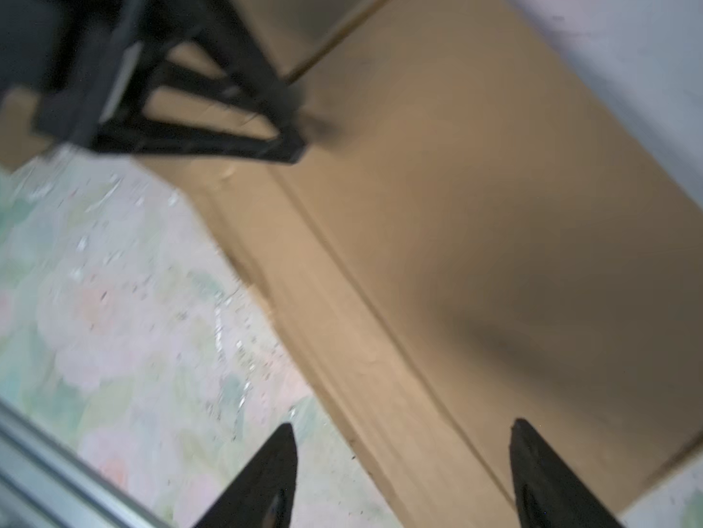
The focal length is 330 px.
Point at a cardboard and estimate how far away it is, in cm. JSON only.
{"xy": [482, 262], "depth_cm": 17.0}
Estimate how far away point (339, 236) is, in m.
0.180
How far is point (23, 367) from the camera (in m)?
0.280
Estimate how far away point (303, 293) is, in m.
0.180
